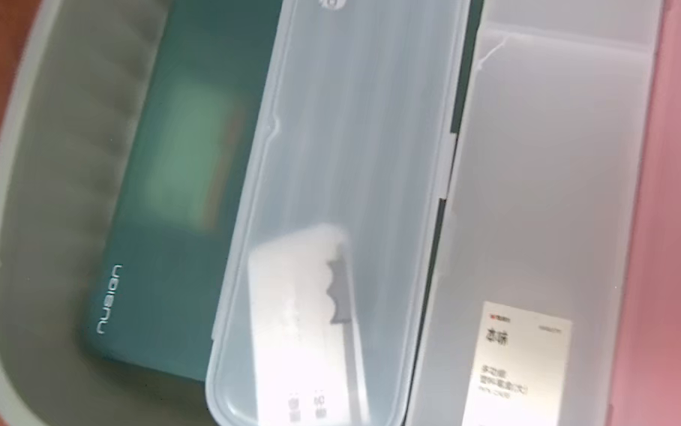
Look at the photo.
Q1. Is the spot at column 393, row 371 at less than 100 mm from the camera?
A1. No.

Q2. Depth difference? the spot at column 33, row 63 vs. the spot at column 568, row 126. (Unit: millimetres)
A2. 35 mm.

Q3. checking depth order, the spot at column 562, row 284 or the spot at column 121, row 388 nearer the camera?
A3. The spot at column 562, row 284.

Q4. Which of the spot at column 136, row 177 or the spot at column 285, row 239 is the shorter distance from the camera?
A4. The spot at column 285, row 239.

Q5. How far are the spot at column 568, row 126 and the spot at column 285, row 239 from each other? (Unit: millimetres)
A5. 121 mm.

